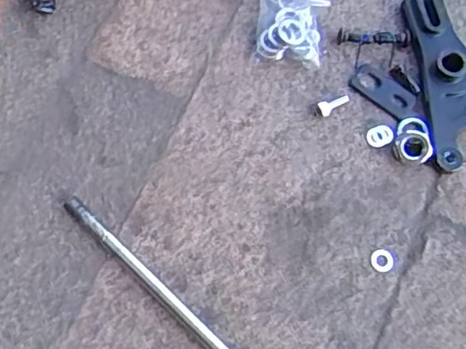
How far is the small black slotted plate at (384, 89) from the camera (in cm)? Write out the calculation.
Opposite edges: (353, 73), (417, 114)
Physical span ≈ 6.3 cm
Span in the image = √((417 − 353)² + (114 − 73)²) = 76 px
Focal length ≈ 570 px
Depth = focal length × physical span / span in the image = 570 × 6.3 / 76 = 47.2 cm
